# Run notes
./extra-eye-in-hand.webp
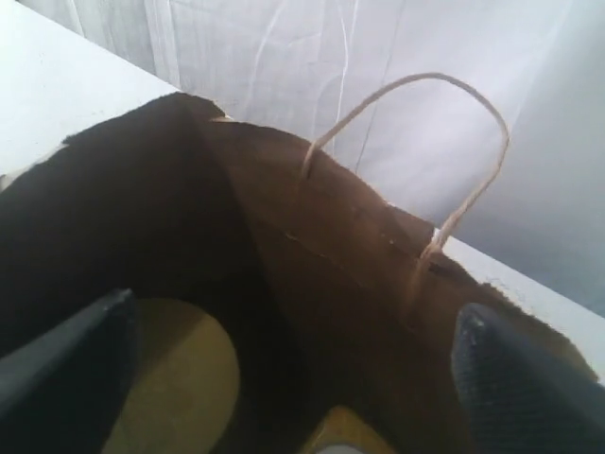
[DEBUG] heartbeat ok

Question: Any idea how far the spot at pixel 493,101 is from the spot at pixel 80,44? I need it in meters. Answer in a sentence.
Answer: The segment joining the spot at pixel 493,101 and the spot at pixel 80,44 has a length of 0.585 m.

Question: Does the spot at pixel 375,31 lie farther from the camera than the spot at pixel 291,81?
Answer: No.

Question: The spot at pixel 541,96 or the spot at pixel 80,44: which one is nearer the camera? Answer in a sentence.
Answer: In the depth comparison of the spot at pixel 541,96 and the spot at pixel 80,44, the closer one is the spot at pixel 541,96.

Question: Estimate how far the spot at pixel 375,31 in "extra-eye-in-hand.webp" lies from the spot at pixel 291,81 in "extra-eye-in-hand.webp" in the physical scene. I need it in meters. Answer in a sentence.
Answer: distance from the spot at pixel 291,81 in "extra-eye-in-hand.webp" to the spot at pixel 375,31 in "extra-eye-in-hand.webp" is roughly 0.144 m

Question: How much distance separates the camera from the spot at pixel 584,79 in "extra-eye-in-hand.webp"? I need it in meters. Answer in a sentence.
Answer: The distance between the lens and the spot at pixel 584,79 in "extra-eye-in-hand.webp" is 0.415 m.

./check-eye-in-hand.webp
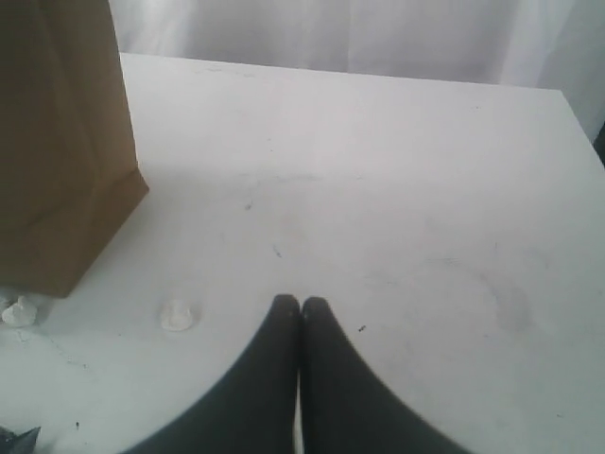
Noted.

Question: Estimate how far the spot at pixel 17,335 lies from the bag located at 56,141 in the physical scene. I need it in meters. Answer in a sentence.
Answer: Taking depth into account, the bag located at 56,141 and the spot at pixel 17,335 are 0.155 m apart.

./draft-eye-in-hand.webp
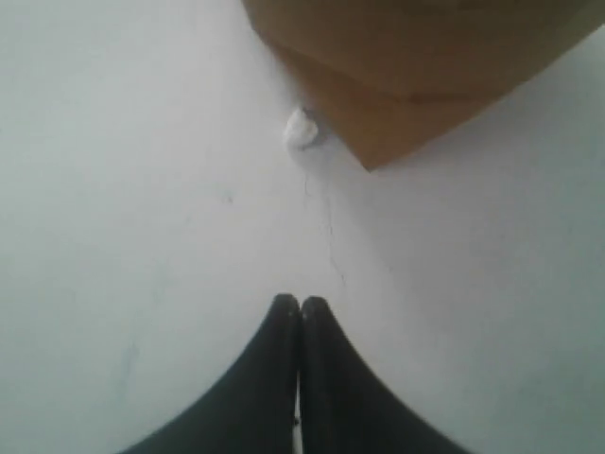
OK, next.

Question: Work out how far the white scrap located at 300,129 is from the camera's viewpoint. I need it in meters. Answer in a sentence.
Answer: Along the camera's viewing axis, the white scrap located at 300,129 is 0.290 m out.

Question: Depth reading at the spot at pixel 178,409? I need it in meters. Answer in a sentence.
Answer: The camera is separated from the spot at pixel 178,409 by 0.271 m.

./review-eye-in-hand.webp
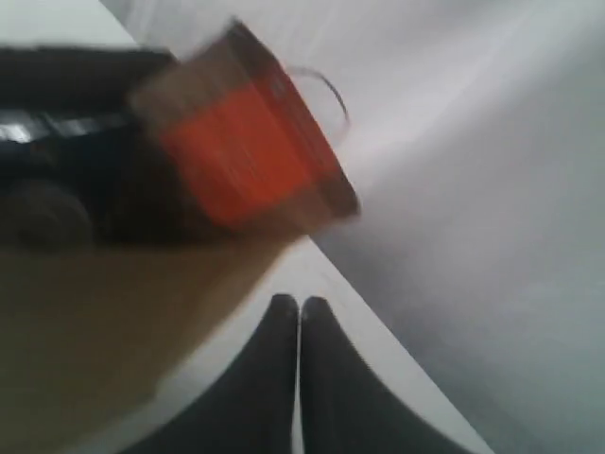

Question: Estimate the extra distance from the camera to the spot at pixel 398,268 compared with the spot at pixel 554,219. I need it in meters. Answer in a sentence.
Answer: Behind the spot at pixel 554,219, at a greater camera distance, sits the spot at pixel 398,268, by 0.142 m.

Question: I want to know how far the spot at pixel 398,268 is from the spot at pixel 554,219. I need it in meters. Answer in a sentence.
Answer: The Euclidean distance from the spot at pixel 398,268 to the spot at pixel 554,219 measures 0.216 m.

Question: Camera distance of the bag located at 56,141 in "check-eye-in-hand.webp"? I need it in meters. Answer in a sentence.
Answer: In camera coordinates, the bag located at 56,141 in "check-eye-in-hand.webp" has a depth of 0.330 m.

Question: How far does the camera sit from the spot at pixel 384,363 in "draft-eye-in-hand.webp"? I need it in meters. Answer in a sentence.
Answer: The range from the camera to the spot at pixel 384,363 in "draft-eye-in-hand.webp" is 0.281 m.

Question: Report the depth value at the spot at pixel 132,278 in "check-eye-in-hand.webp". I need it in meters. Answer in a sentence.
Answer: The depth of the spot at pixel 132,278 in "check-eye-in-hand.webp" is 0.400 m.

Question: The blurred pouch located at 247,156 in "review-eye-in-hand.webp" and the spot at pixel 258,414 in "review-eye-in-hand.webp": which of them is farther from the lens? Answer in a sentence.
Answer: Of the blurred pouch located at 247,156 in "review-eye-in-hand.webp" and the spot at pixel 258,414 in "review-eye-in-hand.webp", the one with the larger depth is the blurred pouch located at 247,156 in "review-eye-in-hand.webp".

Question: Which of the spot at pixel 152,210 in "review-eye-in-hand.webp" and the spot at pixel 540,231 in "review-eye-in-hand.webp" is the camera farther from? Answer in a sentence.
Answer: For the spot at pixel 152,210 in "review-eye-in-hand.webp" versus the spot at pixel 540,231 in "review-eye-in-hand.webp", the deeper object is the spot at pixel 540,231 in "review-eye-in-hand.webp".

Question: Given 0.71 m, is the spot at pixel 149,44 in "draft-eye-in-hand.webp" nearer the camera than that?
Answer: Yes.

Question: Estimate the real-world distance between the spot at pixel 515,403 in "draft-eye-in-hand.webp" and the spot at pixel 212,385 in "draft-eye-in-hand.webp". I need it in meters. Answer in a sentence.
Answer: The distance from the spot at pixel 515,403 in "draft-eye-in-hand.webp" to the spot at pixel 212,385 in "draft-eye-in-hand.webp" is 0.179 m.

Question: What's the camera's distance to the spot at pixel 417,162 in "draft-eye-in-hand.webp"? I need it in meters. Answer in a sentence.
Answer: The camera is separated from the spot at pixel 417,162 in "draft-eye-in-hand.webp" by 0.304 m.

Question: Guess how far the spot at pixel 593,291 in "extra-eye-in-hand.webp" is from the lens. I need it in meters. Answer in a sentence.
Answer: The spot at pixel 593,291 in "extra-eye-in-hand.webp" sits 0.534 m from the camera.

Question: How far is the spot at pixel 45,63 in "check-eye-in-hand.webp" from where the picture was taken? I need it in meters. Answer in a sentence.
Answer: The camera sees the spot at pixel 45,63 in "check-eye-in-hand.webp" at a depth of 0.299 m.

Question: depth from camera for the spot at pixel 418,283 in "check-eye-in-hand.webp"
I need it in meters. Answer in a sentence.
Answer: The spot at pixel 418,283 in "check-eye-in-hand.webp" is at a depth of 0.396 m.

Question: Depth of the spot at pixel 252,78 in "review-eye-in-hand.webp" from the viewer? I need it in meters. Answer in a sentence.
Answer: Measured from the camera, the spot at pixel 252,78 in "review-eye-in-hand.webp" is 0.229 m away.

